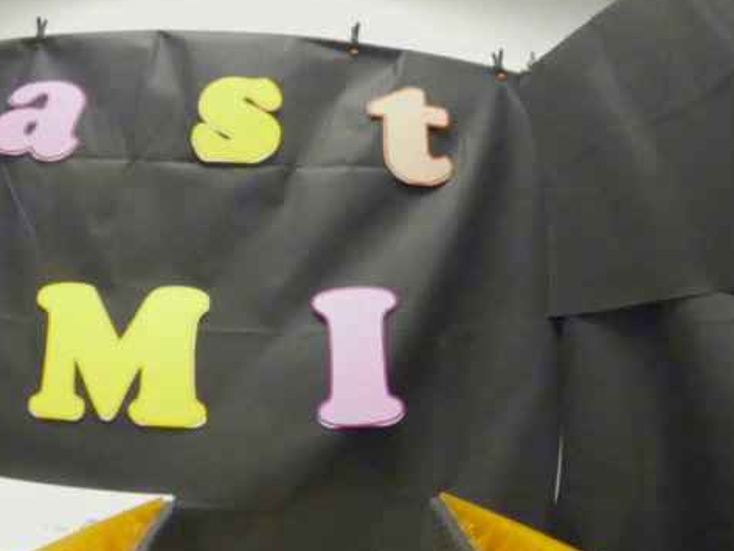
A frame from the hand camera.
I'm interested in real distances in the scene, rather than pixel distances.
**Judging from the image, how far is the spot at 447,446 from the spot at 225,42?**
about 1113 millimetres

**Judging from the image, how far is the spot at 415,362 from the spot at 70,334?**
about 654 millimetres

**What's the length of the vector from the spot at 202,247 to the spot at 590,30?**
about 1025 millimetres

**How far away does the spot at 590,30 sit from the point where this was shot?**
about 927 millimetres

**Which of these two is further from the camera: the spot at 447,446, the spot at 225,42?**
the spot at 225,42

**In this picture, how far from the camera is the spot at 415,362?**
about 908 millimetres

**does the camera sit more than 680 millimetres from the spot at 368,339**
yes

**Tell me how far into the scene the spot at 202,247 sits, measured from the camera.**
about 905 millimetres

